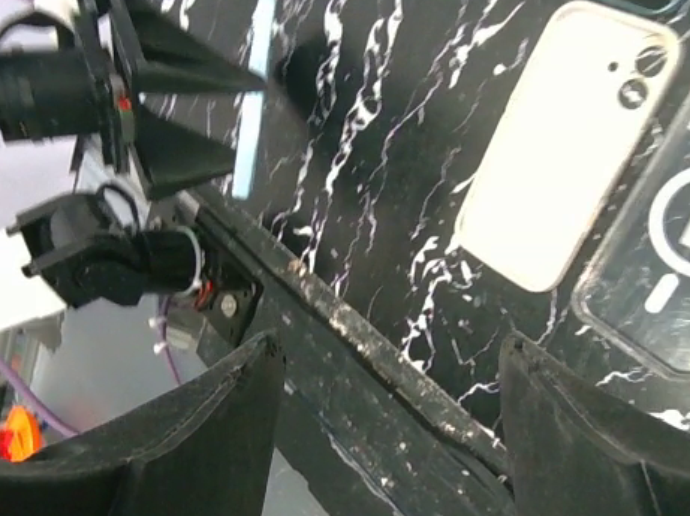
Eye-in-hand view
[request] Work out how long the phone near <602, 63> is. Give it in centimeters.
[reply] around 15.5 centimetres
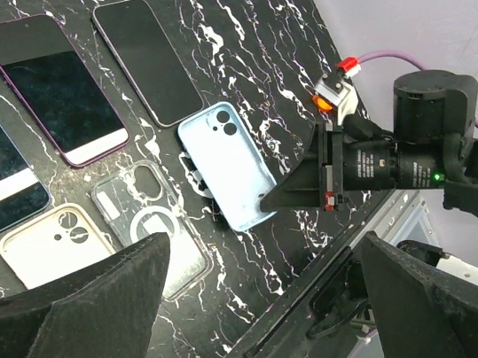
[request] Work out how long the blue case near <229, 162> is. Give it in centimeters.
[reply] around 16.2 centimetres
